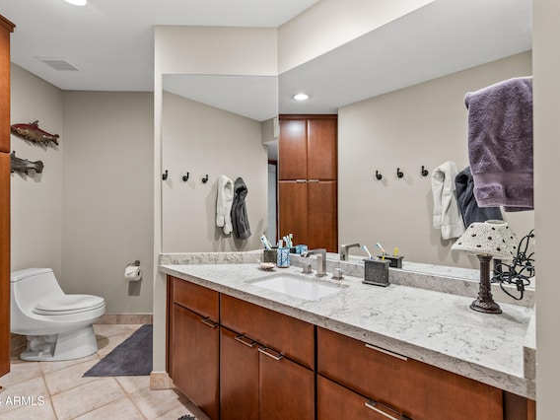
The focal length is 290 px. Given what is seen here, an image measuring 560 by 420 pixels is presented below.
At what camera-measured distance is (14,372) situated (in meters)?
2.30

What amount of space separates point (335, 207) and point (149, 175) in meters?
2.28

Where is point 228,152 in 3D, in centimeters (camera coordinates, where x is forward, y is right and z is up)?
(221, -39, 44)

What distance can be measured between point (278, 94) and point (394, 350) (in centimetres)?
182

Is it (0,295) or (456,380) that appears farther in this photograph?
(0,295)

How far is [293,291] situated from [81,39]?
7.94 feet

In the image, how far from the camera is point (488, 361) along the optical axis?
0.73 metres

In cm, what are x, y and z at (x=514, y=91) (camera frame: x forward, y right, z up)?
(91, 76, 38)

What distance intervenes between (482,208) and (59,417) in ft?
8.42

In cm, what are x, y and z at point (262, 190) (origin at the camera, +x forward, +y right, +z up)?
(221, -13, 15)

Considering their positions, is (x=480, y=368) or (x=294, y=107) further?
(x=294, y=107)

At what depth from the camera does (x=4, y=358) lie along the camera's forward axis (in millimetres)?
2075

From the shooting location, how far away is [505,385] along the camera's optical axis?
2.23 feet

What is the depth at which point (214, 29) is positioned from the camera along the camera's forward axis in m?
2.08

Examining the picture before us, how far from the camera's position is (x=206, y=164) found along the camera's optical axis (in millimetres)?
2175

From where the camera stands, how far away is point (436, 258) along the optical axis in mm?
1398

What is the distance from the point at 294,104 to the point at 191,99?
0.75m

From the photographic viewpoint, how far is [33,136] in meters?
2.72

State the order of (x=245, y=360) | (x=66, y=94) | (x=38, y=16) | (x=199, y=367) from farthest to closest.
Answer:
(x=66, y=94) > (x=38, y=16) > (x=199, y=367) > (x=245, y=360)

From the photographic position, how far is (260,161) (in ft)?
7.26

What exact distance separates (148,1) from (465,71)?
1864 mm

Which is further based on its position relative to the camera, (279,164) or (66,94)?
(66,94)

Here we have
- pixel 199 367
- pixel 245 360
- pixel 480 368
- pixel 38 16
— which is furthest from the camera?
pixel 38 16
